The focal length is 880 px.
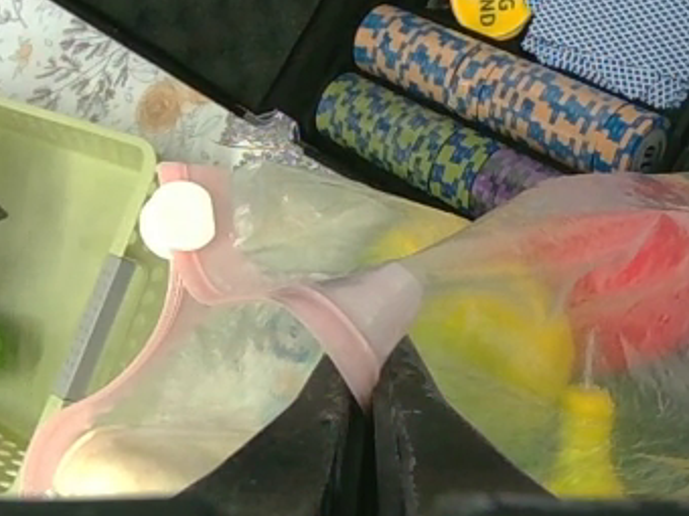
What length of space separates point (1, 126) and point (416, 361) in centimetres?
60.8

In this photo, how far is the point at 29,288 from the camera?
61.0 cm

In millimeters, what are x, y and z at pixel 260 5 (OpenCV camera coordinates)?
(-46, -141, 485)

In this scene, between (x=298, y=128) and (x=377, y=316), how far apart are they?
0.361 metres

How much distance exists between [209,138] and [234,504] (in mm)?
508

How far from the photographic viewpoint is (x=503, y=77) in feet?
1.401

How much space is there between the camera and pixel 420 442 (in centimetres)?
9.5

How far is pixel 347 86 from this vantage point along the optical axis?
1.548 feet

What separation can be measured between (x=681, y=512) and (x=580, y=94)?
0.397 m

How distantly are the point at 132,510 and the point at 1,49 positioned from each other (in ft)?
2.404

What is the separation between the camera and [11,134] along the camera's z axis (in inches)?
25.94

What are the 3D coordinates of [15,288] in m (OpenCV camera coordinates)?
(-0.229, 0.021, 0.618)

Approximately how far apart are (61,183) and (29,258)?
57 mm

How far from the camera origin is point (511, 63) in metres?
0.430

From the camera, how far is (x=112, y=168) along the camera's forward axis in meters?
0.600

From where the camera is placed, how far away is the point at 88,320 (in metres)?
0.471

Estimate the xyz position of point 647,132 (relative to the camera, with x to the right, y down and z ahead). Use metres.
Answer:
(0.137, -0.057, 0.390)

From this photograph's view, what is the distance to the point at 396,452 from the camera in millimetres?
94
